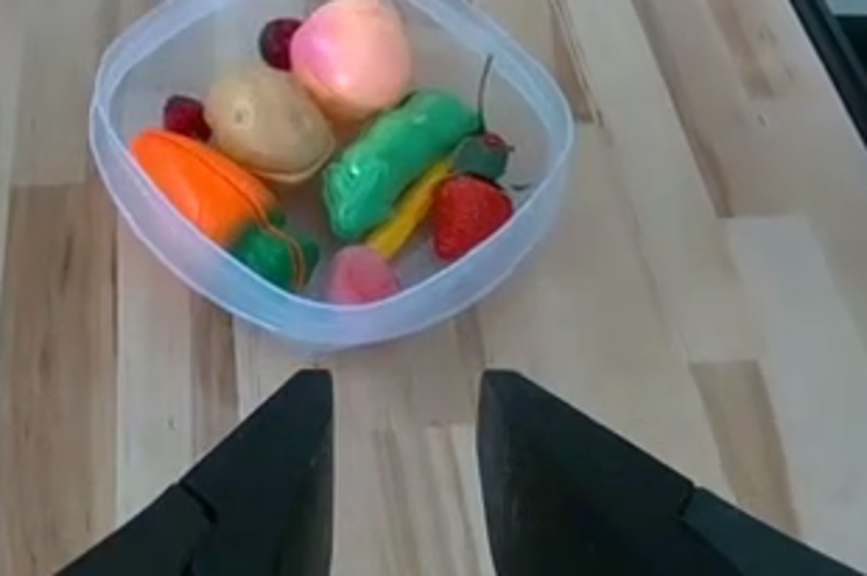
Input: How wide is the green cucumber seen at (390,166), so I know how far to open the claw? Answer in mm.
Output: 29
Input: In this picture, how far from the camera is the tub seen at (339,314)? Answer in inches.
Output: 12.8
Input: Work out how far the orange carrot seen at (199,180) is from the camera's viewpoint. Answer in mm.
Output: 339
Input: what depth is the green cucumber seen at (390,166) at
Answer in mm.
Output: 353
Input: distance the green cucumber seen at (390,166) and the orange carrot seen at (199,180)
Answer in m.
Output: 0.073
